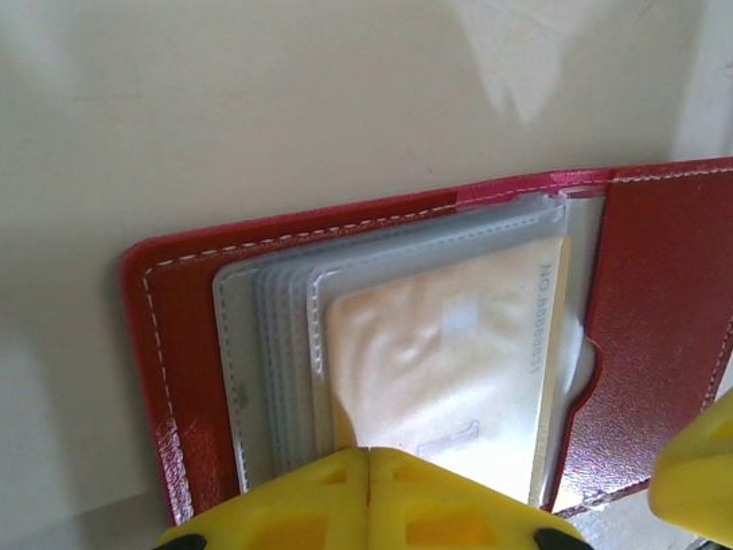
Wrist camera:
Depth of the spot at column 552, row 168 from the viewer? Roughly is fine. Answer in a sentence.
The depth of the spot at column 552, row 168 is 11 cm.

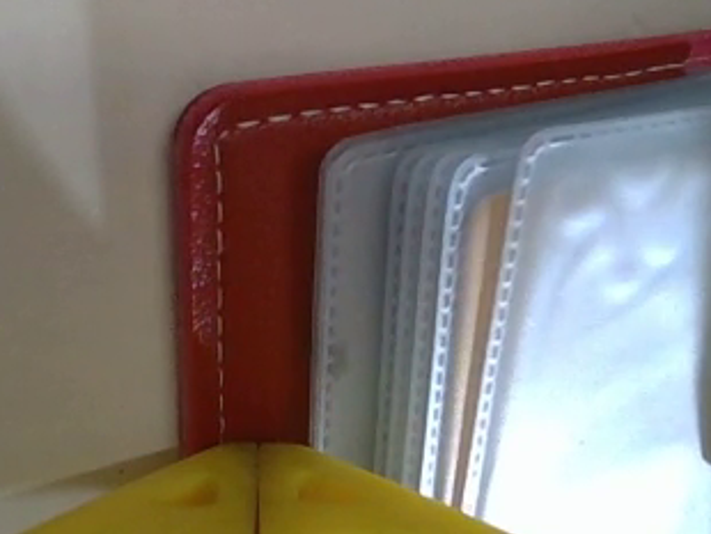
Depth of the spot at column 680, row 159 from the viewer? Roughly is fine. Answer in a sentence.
The depth of the spot at column 680, row 159 is 9 cm.

